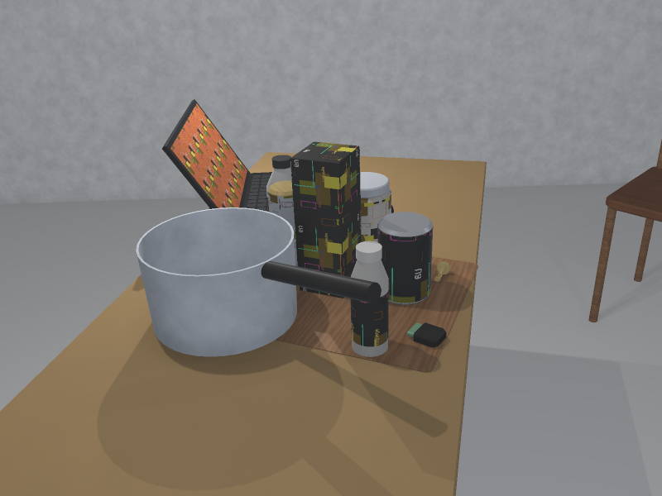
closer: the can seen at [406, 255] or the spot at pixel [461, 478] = can seen at [406, 255]
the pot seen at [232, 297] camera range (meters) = 0.756
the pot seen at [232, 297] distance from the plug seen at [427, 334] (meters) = 0.243
